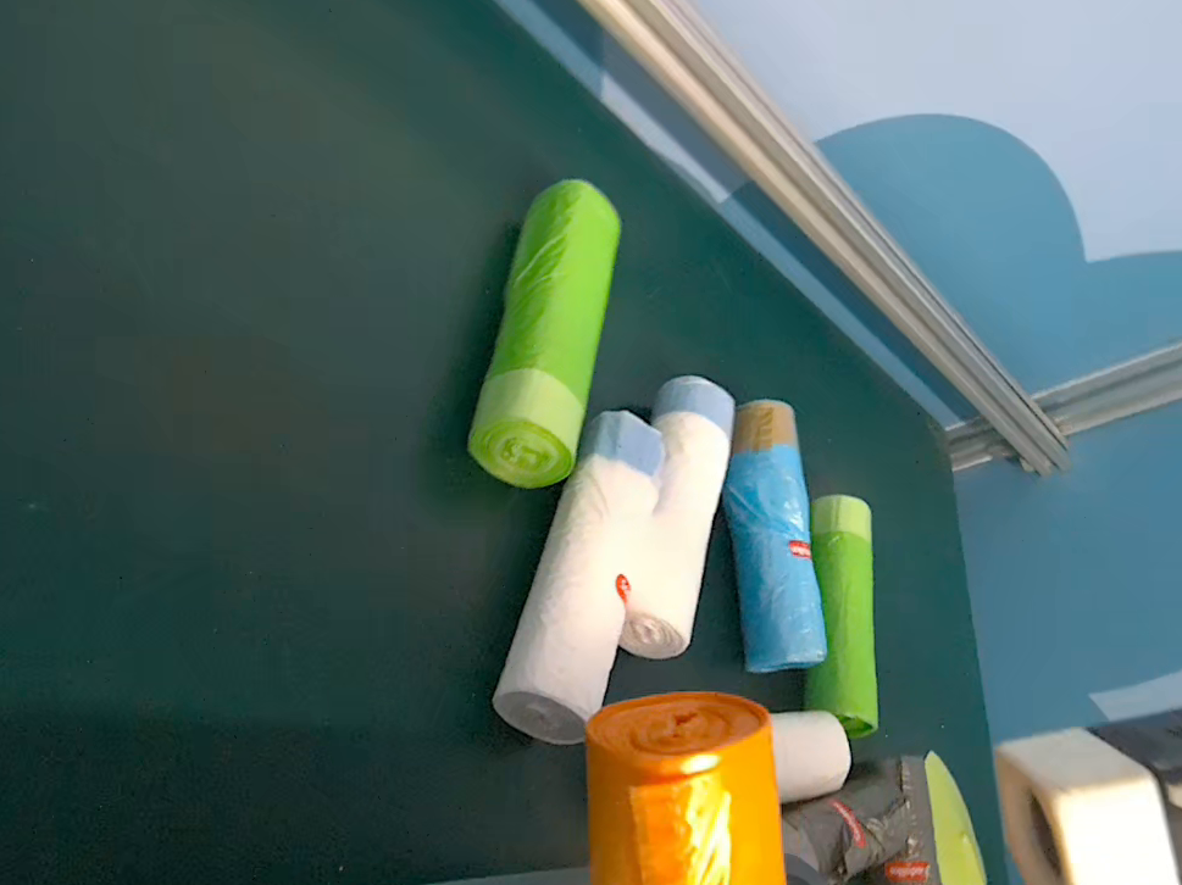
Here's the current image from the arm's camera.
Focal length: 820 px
**Which way would a fan aimed from the green roll at (x=556, y=294) at the blue roll at (x=767, y=507) push the air, right or left as seen by the camera?
(a) right
(b) left**
a

**Suppose the blue roll at (x=767, y=507) leans over sideways onto the green roll at (x=556, y=294). Which side of the blue roll at (x=767, y=507) should be propped, right or left, camera's view?
(a) right
(b) left**
b

